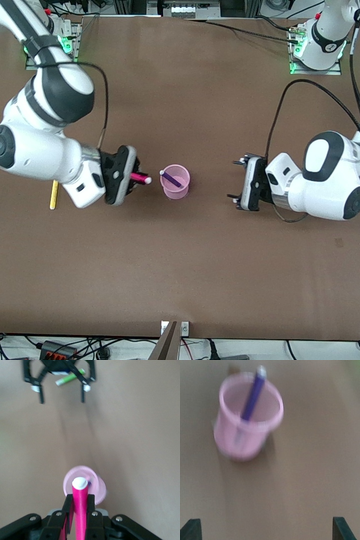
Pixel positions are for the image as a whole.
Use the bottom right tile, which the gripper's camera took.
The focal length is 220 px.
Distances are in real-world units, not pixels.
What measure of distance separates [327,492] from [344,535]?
11.03 inches

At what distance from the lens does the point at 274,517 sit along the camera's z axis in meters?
0.345

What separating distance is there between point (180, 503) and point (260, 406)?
0.579 feet

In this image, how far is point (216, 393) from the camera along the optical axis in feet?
1.364

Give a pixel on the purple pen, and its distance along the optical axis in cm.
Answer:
[253, 395], 29.8 cm

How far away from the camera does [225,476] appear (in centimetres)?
35.0

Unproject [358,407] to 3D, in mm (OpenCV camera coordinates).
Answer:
(221, -106, 536)

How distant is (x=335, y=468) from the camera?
1.399ft

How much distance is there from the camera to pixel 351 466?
0.441 m

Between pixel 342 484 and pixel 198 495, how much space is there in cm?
25.5

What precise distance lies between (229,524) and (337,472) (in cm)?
22.2

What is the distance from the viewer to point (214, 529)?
312mm

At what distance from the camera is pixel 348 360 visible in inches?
24.60

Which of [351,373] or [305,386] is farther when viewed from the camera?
[351,373]

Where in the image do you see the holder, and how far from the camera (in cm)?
(240, 433), 29.4 cm

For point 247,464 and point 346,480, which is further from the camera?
point 346,480

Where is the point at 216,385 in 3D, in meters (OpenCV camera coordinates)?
(-0.102, -0.124, 0.425)

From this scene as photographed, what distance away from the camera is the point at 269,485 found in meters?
0.367

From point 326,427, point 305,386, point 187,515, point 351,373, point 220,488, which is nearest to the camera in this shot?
point 187,515
